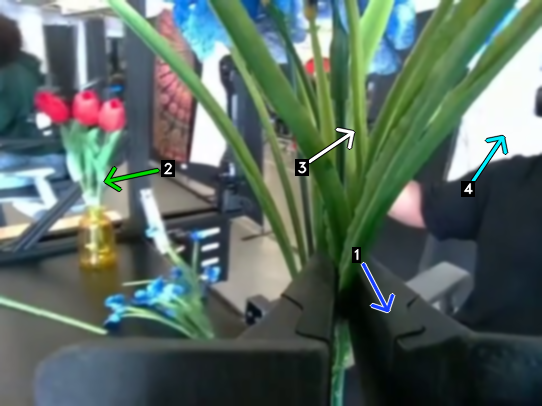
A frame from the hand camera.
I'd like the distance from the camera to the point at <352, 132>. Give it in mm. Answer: 103 millimetres.
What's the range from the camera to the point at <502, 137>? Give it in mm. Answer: 1704 millimetres.
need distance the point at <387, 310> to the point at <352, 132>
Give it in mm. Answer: 54 millimetres.
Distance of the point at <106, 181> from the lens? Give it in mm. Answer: 668 millimetres.
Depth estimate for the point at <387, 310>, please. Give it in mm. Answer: 66 millimetres.
